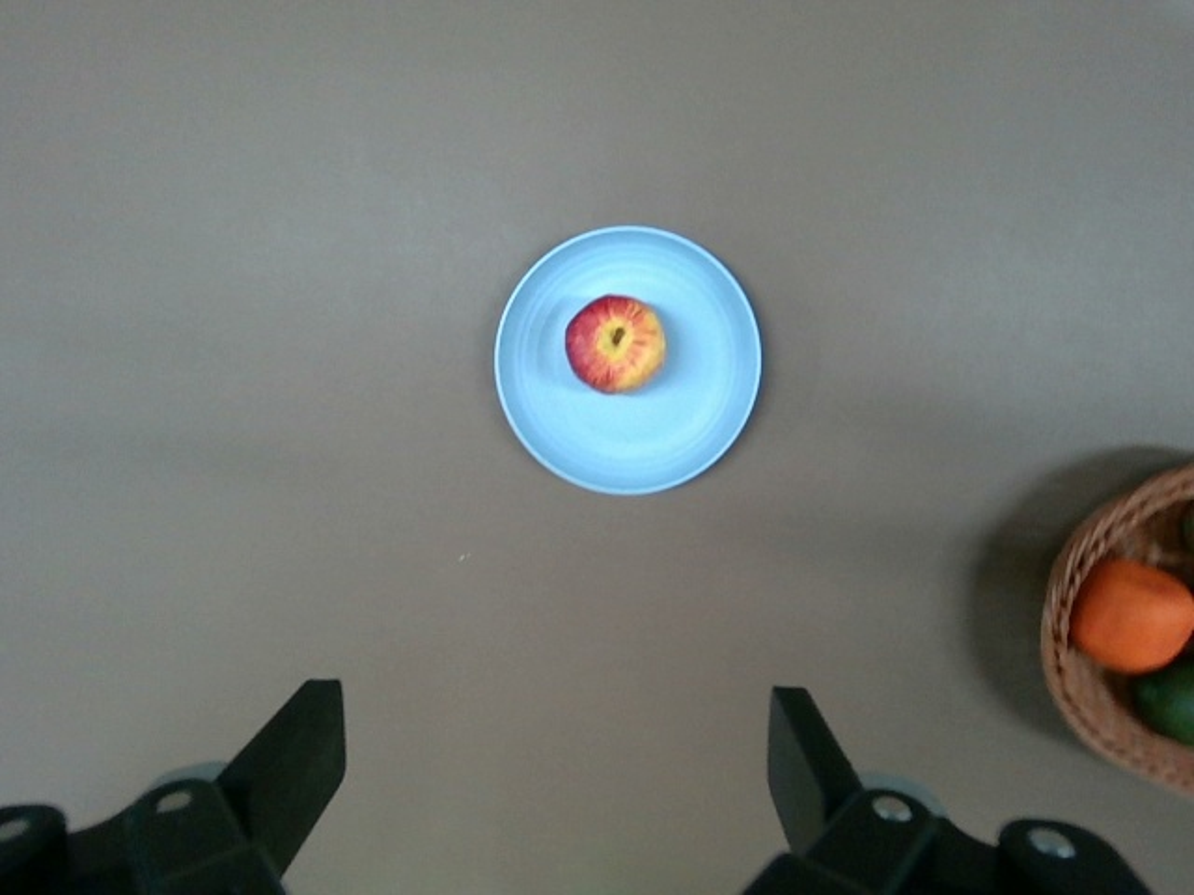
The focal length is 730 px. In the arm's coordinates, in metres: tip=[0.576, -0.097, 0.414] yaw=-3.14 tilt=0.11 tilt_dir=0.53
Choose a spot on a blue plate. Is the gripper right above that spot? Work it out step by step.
Blue plate: pixel (648, 439)
Spot straight below the gripper: (637, 461)
Error right in the picture ≈ 0.008 m
Error up in the picture ≈ 0.017 m
Picture right, in the arm's axes = (cos(yaw), sin(yaw)) = (cos(-3.14), sin(-3.14)) = (-1.000, -0.002)
Picture up, in the arm's axes = (-sin(yaw), cos(yaw)) = (0.002, -1.000)
Move = error right × picture right + error up × picture up = 0.008 × (-1.000, -0.002) + 0.017 × (0.002, -1.000) = (-0.008, -0.017) m
New position = tip + move = (0.576, -0.097) + (-0.008, -0.017) = (0.568, -0.114) m
Length of the move = √((-0.008)² + (-0.017)²) = 0.019 m
Lined up (within 0.02 m)? 0.019 < 0.02, so yes
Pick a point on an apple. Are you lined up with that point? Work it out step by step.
Apple: pixel (616, 344)
Spot straight below the gripper: (637, 461)
Error right in the picture ≈ -0.012 m
Error up in the picture ≈ 0.090 m
Picture right, in the arm's axes = (cos(yaw), sin(yaw)) = (cos(-3.14), sin(-3.14)) = (-1.000, -0.002)
Picture up, in the arm's axes = (-sin(yaw), cos(yaw)) = (0.002, -1.000)
Move = error right × picture right + error up × picture up = -0.012 × (-1.000, -0.002) + 0.090 × (0.002, -1.000) = (0.012, -0.090) m
New position = tip + move = (0.576, -0.097) + (0.012, -0.090) = (0.588, -0.187) m
Length of the move = √(0.012² + (-0.090)²) = 0.091 m
Lined up (within 0.02 m)? 0.091 ≥ 0.02, so no
